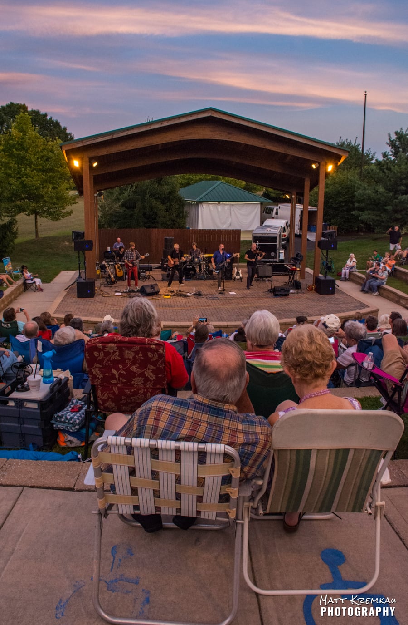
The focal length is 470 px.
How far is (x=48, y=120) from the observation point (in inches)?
2672

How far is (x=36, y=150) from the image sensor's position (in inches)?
937

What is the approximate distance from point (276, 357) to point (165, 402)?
142 cm

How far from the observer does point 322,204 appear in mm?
14742

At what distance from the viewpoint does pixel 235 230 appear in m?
20.8

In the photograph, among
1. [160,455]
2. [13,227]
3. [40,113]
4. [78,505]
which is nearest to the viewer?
[160,455]

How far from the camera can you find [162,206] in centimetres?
2759

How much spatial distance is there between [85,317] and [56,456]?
732 cm

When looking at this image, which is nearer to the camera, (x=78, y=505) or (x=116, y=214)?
(x=78, y=505)

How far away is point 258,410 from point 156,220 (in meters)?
25.4

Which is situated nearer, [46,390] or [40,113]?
[46,390]

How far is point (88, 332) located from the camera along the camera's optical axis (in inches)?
277

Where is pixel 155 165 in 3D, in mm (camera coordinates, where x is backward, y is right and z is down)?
(-17969, -1858, -5636)

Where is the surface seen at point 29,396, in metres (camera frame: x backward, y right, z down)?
(-3.68, -1.38, 0.66)

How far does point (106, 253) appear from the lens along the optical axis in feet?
53.2

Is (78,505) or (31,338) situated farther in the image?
(31,338)

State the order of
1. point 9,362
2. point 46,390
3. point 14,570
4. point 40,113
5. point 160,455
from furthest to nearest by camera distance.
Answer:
point 40,113, point 9,362, point 46,390, point 14,570, point 160,455

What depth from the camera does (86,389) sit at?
11.1 ft

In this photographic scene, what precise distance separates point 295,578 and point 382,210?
23.9m

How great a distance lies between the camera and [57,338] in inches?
211

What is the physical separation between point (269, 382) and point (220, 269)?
12.0 m

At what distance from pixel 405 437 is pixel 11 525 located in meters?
3.12

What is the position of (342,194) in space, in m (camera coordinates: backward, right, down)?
(-29.33, 8.70, -7.43)
